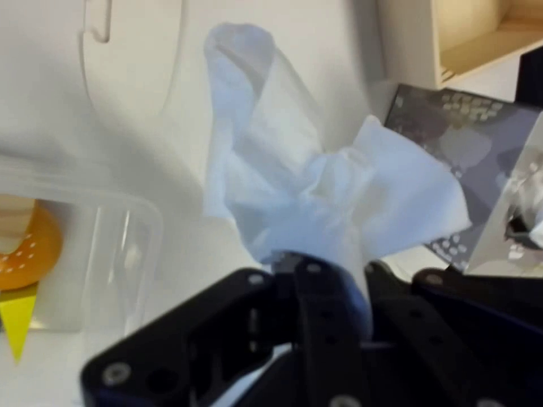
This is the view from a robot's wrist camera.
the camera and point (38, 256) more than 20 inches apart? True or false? False.
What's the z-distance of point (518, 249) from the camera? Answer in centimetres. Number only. 30.2
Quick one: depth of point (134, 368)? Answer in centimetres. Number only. 8.4
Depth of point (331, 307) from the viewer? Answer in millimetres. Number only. 101
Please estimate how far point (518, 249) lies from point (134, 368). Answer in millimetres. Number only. 294
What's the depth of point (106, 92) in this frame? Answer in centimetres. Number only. 28.1
